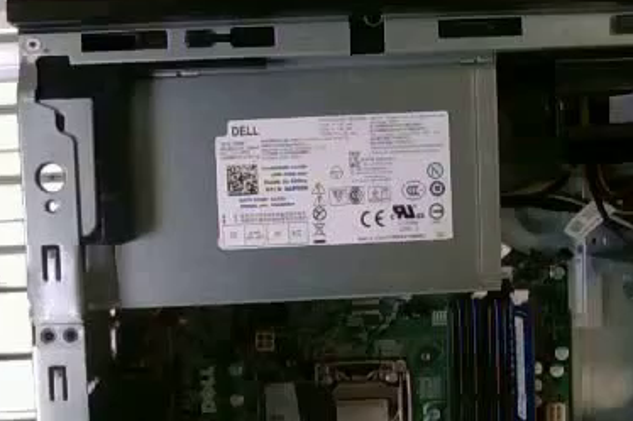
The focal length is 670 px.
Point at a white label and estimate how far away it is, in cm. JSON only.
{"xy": [357, 176], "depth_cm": 22.3}
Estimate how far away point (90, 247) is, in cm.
21.9
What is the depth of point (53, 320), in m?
0.209
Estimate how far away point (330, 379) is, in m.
0.368
